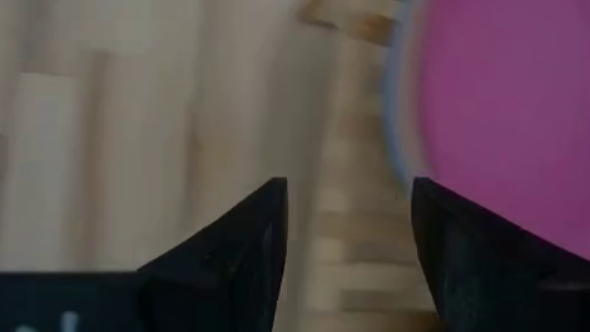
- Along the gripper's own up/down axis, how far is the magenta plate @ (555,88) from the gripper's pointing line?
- Up 0.6 cm
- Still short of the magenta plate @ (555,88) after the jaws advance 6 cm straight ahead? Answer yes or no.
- Yes
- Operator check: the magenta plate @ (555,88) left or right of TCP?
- Right
